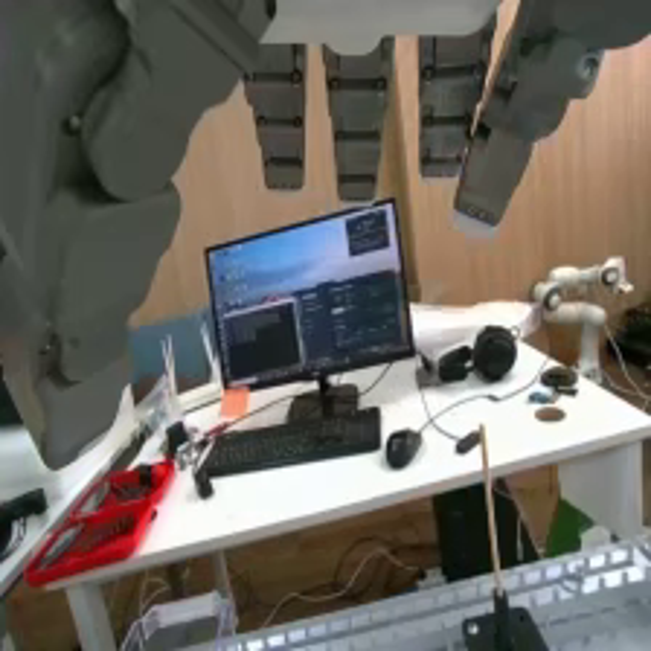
Measure longest side of the monitor at pixel (315, 300).
[1] 53 cm
[2] 130 cm
[3] 83 cm
[4] 34 cm
1
